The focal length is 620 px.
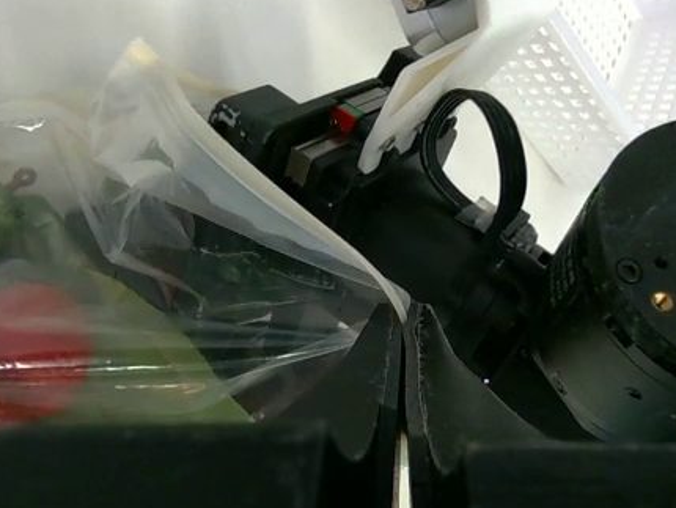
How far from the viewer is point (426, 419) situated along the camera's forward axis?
0.259 ft

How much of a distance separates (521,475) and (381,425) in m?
0.05

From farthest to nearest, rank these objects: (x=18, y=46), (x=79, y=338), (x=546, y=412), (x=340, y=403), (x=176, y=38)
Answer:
(x=176, y=38)
(x=18, y=46)
(x=79, y=338)
(x=546, y=412)
(x=340, y=403)

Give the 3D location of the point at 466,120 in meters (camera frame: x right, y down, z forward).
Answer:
(0.083, -0.086, 0.388)

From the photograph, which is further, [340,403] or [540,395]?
[540,395]

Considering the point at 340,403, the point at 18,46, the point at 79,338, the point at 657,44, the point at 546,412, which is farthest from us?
the point at 657,44

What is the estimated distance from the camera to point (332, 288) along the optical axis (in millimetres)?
184

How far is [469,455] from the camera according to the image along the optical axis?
0.112 ft

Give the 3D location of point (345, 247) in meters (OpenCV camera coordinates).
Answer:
(0.002, -0.002, 0.162)

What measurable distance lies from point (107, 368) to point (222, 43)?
0.539 ft

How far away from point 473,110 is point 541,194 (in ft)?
0.28

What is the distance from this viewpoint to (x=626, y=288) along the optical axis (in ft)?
0.33

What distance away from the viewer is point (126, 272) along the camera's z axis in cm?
22.7

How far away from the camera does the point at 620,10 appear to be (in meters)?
0.48

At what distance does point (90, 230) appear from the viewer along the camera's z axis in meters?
0.23

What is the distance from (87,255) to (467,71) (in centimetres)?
15.4

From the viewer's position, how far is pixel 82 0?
26.5 centimetres

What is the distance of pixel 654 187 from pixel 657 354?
0.03 metres

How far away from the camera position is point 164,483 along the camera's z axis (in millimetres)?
34

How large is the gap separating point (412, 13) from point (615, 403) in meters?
0.10

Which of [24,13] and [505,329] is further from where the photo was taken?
[24,13]

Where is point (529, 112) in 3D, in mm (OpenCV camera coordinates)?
(122, -90, 379)

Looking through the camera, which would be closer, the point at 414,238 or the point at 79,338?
the point at 414,238
